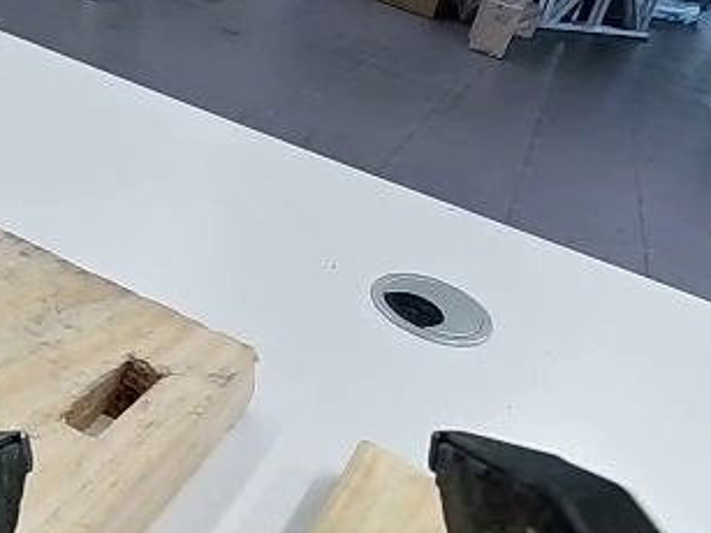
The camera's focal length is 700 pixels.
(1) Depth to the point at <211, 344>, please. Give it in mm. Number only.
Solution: 225
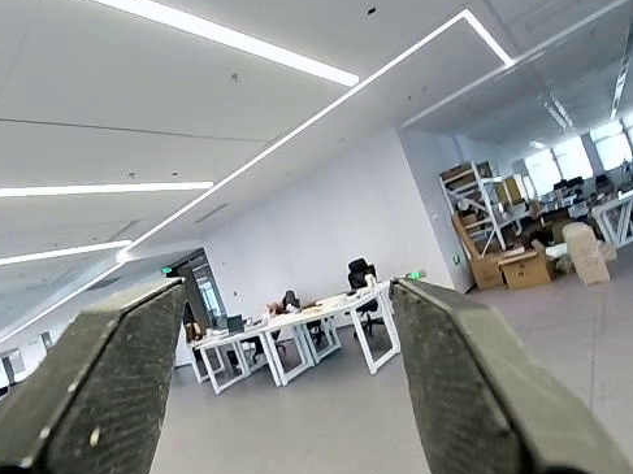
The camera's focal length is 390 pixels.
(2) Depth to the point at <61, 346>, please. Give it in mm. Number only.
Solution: 61
